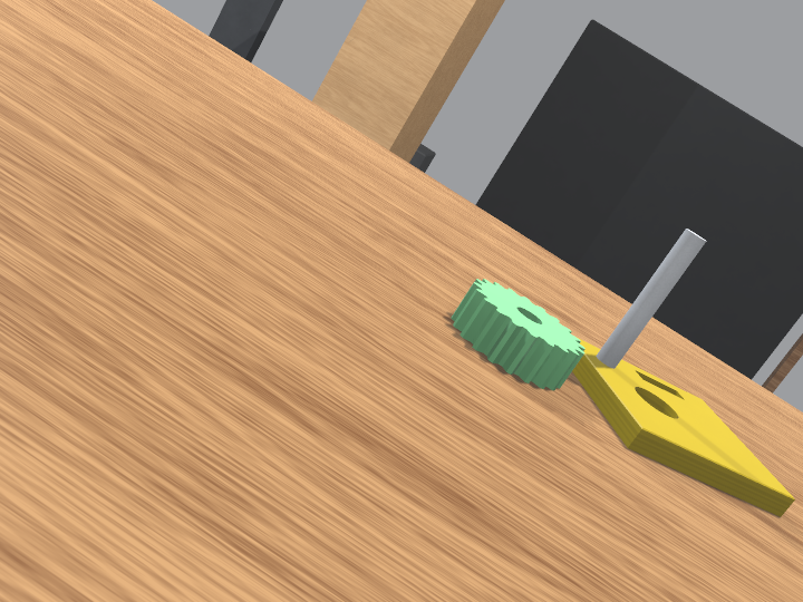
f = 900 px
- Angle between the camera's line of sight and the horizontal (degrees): 16
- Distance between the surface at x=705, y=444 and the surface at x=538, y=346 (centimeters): 9
